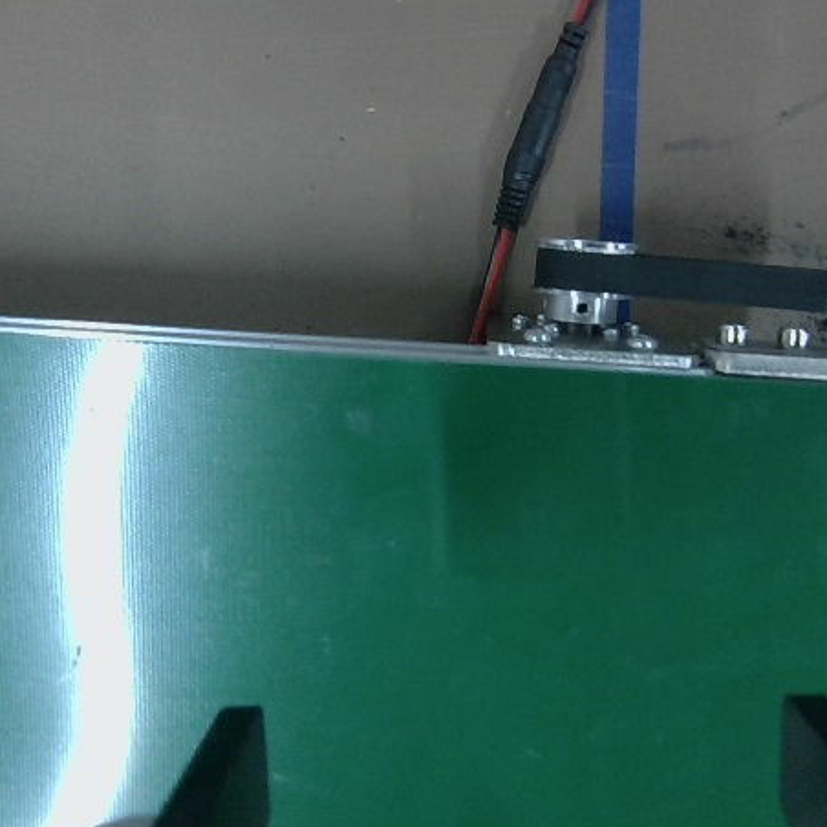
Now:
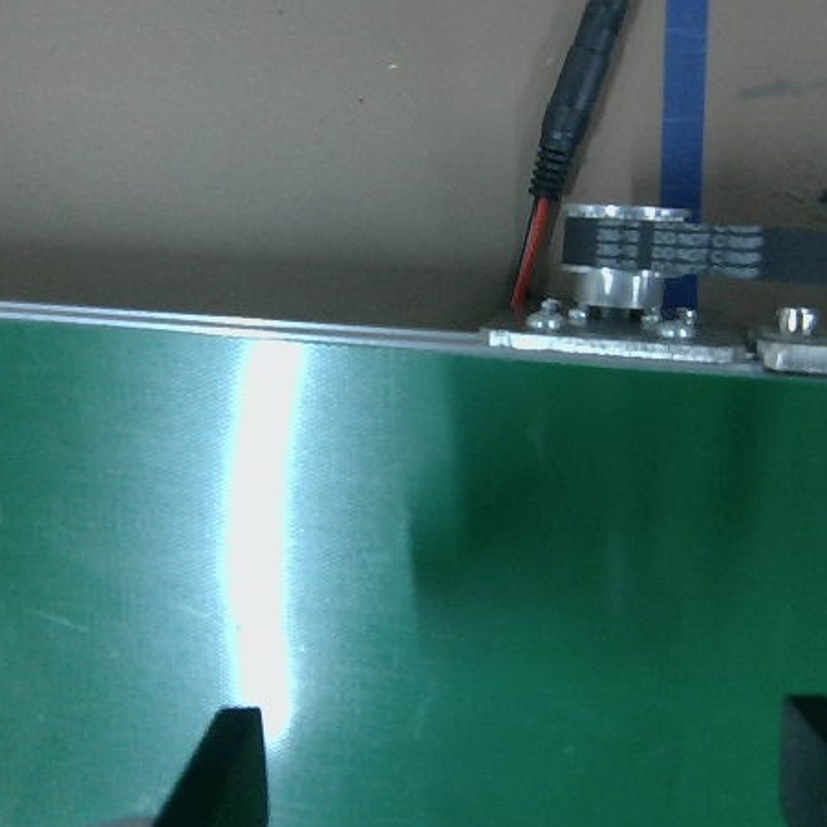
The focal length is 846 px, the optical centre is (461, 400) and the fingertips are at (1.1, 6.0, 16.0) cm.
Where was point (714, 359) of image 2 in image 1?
[677, 365]
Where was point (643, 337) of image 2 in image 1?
[618, 347]
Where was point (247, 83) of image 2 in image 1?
[235, 118]
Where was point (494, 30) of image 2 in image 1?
[463, 84]
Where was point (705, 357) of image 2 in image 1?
[670, 363]
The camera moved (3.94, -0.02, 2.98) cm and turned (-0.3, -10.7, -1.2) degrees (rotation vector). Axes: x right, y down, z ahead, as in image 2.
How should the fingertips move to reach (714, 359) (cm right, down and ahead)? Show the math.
Match in image 1: (677, 365)
Lens distortion: small
With the camera's turn undone = (677, 365) rotated by (0.3, 10.7, 1.2) degrees = (857, 365)
Disparity in x = 857 − 714 = 143 px
Pixels from centre = 857 − 461 = 396 px
Depth = (focal length × move right − pixels from centre × move ahead) ÷ disparity = (846 × 3.94 − 396 × 2.98) ÷ 143 = (3333.24 − 1180.08) ÷ 143 = 2153.16 ÷ 143 = 15.1 cm
Right of the camera = (x − centre x) × depth ÷ focal length = (714 − 461) × 15.1 ÷ 846 = 4.5 cm
Down from the camera = (y − centre y) × depth ÷ focal length = (359 − 400) × 15.1 ÷ 846 = -0.7 cm
Offset = (right, down, depth) − fingertips = (4.5, -0.7, 15.1) − (1.1, 6.0, 16.0) = (3.4, -6.7, -0.9) cm
If I closed now, would that point be between the fingertips? no
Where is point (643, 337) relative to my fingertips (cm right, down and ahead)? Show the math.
Match in image 1: (618, 347)
Lens distortion: small
With the camera's turn undone = (618, 347) rotated by (0.3, 10.7, 1.2) degrees = (791, 345)
Disparity in x = 791 − 643 = 148 px
Pixels from centre = 791 − 461 = 330 px
Depth = (focal length × move right − pixels from centre × move ahead) ÷ disparity = (846 × 3.94 − 330 × 2.98) ÷ 148 = (3333.24 − 983.4) ÷ 148 = 2349.84 ÷ 148 = 15.9 cm
Right of the camera = (x − centre x) × depth ÷ focal length = (643 − 461) × 15.9 ÷ 846 = 3.4 cm
Down from the camera = (y − centre y) × depth ÷ focal length = (337 − 400) × 15.9 ÷ 846 = -1.2 cm
Offset = (right, down, depth) − fingertips = (3.4, -1.2, 15.9) − (1.1, 6.0, 16.0) = (2.3, -7.2, -0.1) cm
If I closed now, would that point be between the fingertips? no
